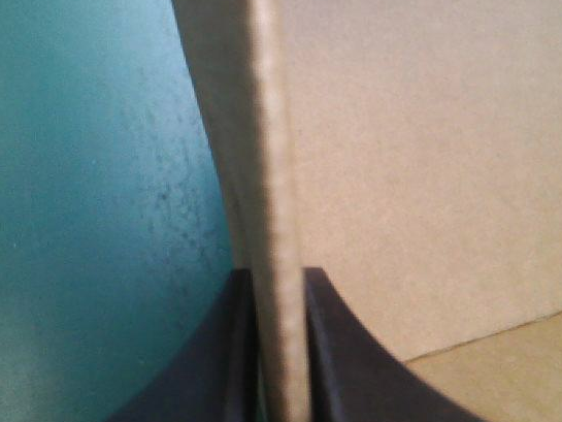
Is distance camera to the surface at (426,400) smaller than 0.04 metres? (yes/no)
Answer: no
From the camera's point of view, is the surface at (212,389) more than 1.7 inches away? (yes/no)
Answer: yes
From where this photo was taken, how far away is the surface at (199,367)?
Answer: 80 millimetres
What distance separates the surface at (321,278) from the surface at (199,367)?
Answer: 40 millimetres
